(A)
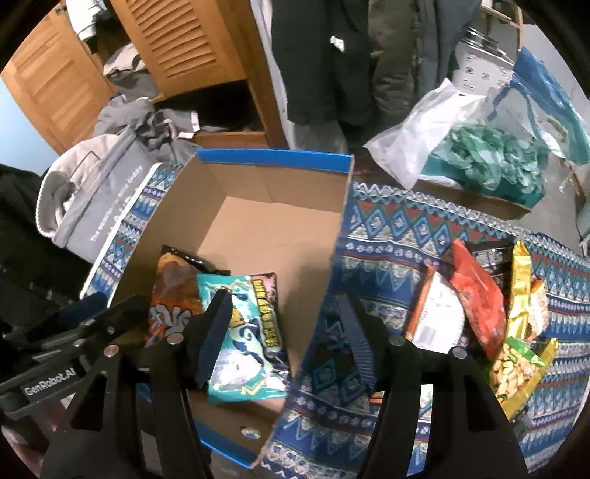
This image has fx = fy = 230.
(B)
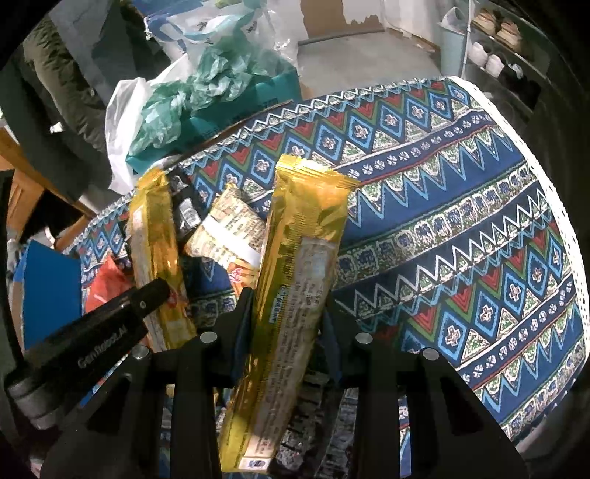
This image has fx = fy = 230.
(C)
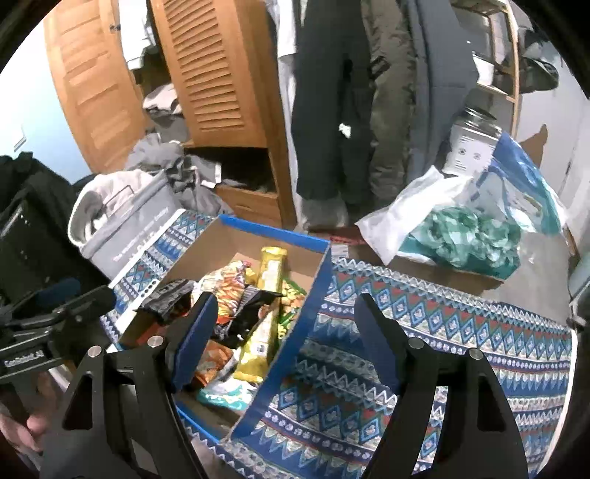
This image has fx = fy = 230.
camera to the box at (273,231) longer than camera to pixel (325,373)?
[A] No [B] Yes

B

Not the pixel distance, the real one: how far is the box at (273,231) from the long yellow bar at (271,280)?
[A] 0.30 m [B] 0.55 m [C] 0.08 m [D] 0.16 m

C

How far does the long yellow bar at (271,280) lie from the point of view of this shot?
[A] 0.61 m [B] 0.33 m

B

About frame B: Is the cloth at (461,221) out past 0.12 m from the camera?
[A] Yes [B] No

A

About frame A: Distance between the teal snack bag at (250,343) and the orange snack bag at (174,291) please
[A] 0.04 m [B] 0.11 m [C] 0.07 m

B

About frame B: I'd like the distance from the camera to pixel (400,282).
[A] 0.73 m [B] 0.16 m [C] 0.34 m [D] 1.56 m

B

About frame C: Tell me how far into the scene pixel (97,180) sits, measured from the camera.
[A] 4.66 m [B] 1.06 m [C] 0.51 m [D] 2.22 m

C

